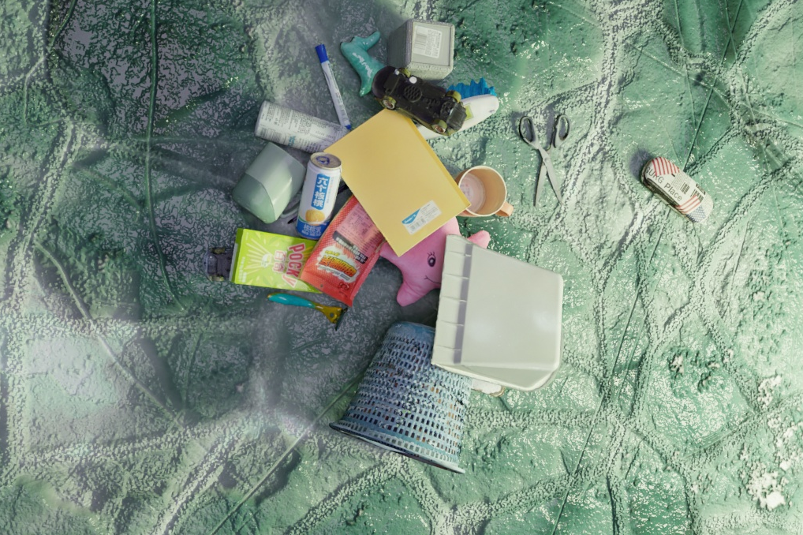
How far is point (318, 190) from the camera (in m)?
1.113
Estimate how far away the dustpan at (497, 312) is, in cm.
119.7
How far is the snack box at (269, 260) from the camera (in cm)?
114.8
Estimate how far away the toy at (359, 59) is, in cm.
120.1
